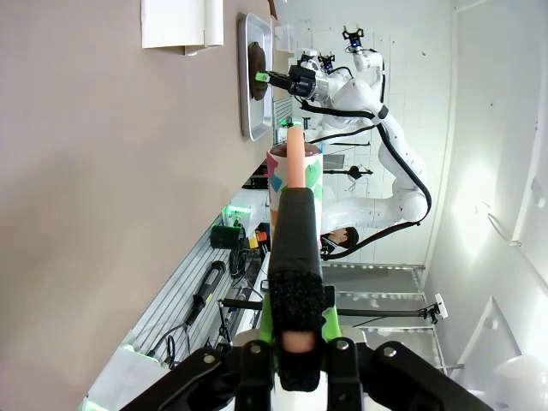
I'd like the distance from the camera to point (x=333, y=45). (Unit: centimetres) Leave out the unit.

334.2

please estimate depth for point (x=480, y=35)
(Unit: centimetres) Leave out the unit.

227.6

What's the z-distance of point (x=20, y=247) from the camera, in centimetres? Leave out the unit.

19.1

